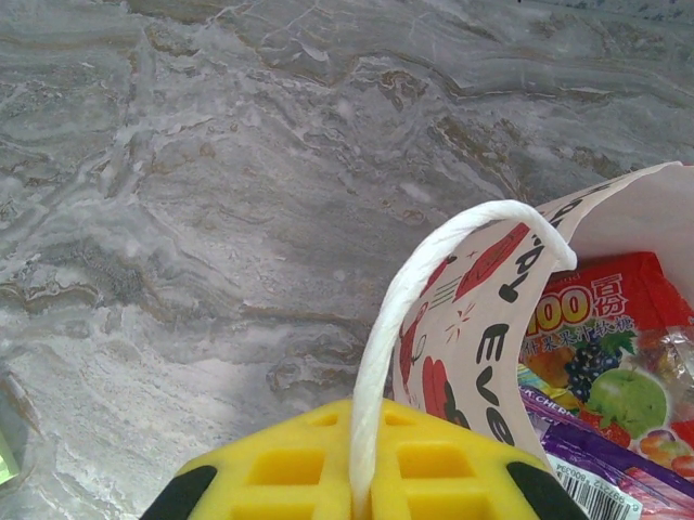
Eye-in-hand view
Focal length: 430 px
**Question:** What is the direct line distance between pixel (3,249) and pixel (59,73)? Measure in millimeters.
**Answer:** 169

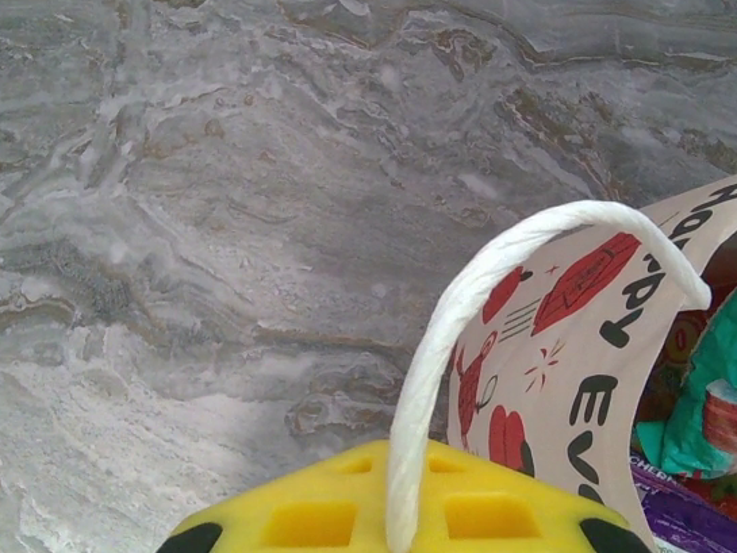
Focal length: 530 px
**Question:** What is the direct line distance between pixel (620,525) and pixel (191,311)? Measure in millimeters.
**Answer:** 330

